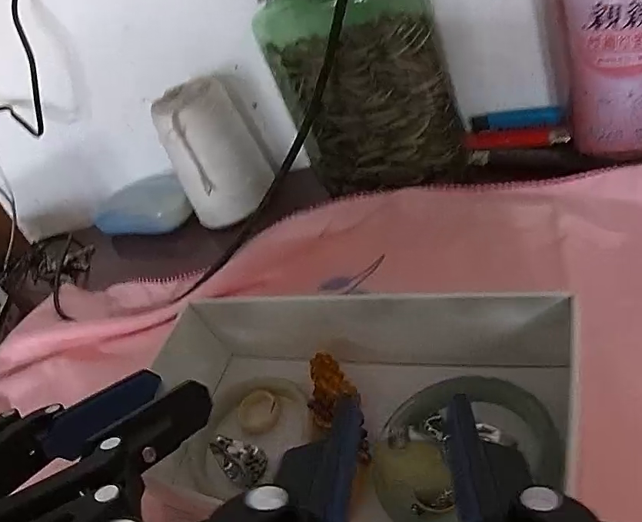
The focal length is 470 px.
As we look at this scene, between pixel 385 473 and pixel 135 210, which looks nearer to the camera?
pixel 385 473

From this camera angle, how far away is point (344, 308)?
0.20 metres

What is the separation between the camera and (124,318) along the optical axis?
310 mm

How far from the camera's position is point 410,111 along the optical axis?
26.1 centimetres

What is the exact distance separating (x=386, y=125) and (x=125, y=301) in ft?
0.72

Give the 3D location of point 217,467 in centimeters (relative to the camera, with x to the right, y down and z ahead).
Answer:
(-5.2, 9.6, 20.7)

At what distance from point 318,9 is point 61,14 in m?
0.30

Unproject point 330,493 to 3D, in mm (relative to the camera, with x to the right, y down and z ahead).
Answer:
(1, 40, 76)

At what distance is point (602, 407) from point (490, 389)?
46mm

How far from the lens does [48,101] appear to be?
1.439ft

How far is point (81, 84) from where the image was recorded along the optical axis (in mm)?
415

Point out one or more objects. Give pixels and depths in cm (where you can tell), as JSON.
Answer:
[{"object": "pale ring", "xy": [261, 407]}, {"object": "white open box", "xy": [563, 375]}, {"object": "glass dish", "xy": [535, 410]}, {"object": "silver ornament", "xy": [238, 456], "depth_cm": 19.1}, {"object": "amber bead bracelet", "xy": [330, 379]}]

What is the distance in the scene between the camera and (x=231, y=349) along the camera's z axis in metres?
0.25

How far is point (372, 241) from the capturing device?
273mm

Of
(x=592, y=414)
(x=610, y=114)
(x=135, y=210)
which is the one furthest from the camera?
(x=135, y=210)

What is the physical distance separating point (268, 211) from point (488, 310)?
0.25 m

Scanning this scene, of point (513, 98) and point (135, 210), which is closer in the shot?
point (513, 98)

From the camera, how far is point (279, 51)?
0.28 m
